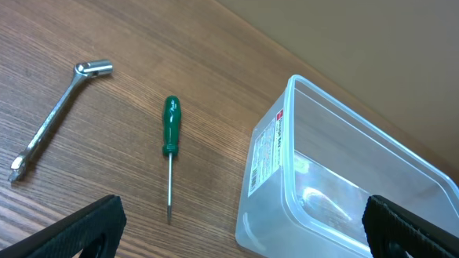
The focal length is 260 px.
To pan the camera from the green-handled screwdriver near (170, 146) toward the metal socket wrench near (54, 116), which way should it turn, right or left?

left

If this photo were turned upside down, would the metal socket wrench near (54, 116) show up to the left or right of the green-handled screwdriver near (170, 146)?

right

